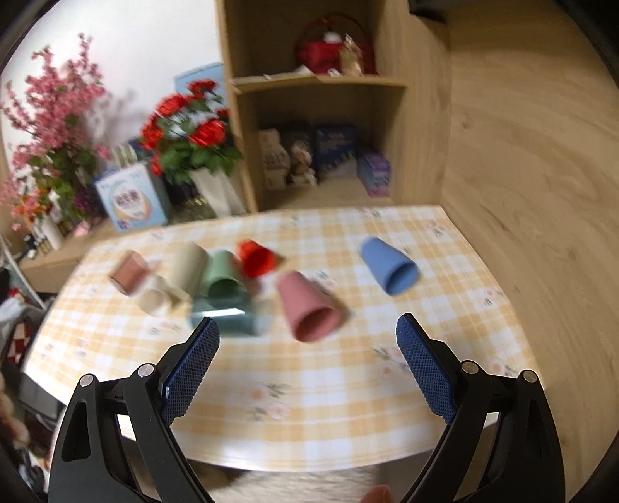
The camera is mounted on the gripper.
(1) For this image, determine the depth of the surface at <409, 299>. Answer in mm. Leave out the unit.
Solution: 393
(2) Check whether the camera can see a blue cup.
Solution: yes
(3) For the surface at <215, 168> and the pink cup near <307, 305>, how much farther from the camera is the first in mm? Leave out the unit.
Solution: 195
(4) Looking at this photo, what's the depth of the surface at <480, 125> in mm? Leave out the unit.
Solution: 363
